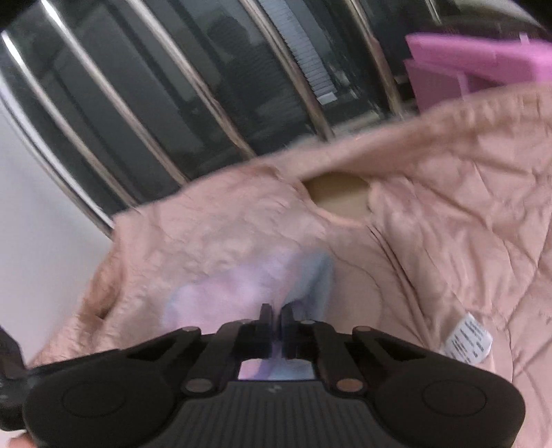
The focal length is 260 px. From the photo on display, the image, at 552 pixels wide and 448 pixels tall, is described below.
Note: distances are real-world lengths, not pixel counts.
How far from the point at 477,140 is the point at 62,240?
802 mm

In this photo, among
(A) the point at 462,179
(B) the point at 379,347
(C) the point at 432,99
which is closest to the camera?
(B) the point at 379,347

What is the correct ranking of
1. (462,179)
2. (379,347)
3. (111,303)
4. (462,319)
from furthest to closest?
1. (111,303)
2. (462,179)
3. (462,319)
4. (379,347)

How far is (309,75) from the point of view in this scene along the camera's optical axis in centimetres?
33.1

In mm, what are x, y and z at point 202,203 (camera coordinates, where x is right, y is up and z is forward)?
(-122, 77, 414)

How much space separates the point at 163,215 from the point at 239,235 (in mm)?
198

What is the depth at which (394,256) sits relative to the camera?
18.4 cm

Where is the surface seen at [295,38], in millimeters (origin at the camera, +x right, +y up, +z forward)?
(31, 324, 296)

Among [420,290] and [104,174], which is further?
[104,174]

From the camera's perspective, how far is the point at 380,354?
67mm

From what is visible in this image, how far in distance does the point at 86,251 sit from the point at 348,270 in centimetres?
68.2

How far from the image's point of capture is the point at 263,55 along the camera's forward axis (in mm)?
309

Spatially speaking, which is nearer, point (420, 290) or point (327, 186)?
point (420, 290)

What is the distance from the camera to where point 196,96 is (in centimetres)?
34.8

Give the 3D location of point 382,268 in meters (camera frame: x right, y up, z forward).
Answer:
(0.082, -0.015, 0.185)

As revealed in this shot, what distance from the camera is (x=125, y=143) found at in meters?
0.40

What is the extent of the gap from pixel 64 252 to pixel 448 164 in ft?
2.53

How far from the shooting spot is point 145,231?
16.55 inches

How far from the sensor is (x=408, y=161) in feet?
0.66

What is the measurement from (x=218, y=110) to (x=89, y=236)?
52.8 centimetres

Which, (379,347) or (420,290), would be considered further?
(420,290)

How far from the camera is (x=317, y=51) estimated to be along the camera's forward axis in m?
0.34

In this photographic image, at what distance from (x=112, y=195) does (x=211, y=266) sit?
1.220ft
